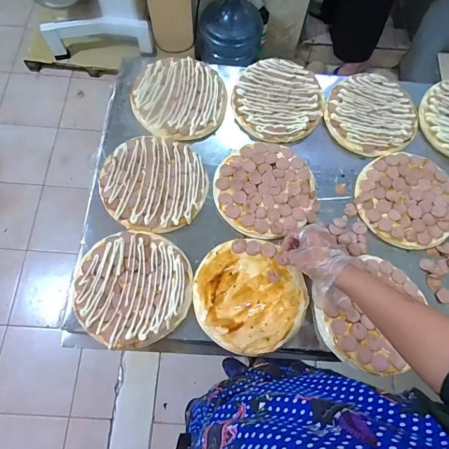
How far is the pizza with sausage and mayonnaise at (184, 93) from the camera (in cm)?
71.7
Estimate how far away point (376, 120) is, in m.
0.71
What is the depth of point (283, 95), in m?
0.71
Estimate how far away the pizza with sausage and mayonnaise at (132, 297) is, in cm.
57.3
